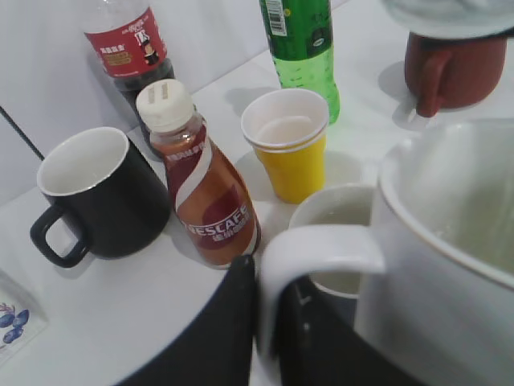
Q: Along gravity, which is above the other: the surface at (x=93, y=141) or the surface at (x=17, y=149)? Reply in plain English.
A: It's the surface at (x=93, y=141).
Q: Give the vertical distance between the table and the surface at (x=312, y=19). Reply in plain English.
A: It's 0.125 m up.
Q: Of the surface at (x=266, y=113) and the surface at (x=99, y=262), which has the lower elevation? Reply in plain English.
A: It's the surface at (x=99, y=262).
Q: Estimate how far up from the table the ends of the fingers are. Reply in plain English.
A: I'd estimate 0.171 m.
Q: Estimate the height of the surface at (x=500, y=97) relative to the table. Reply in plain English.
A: It's 0.000 m up.
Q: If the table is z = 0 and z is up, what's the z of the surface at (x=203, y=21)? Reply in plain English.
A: It's 0.078 m up.
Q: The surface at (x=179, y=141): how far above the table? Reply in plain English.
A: It's 0.132 m up.
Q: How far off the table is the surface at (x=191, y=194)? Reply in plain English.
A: It's 0.091 m up.
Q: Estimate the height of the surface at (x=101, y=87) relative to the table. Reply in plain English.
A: Its height is 0.065 m.
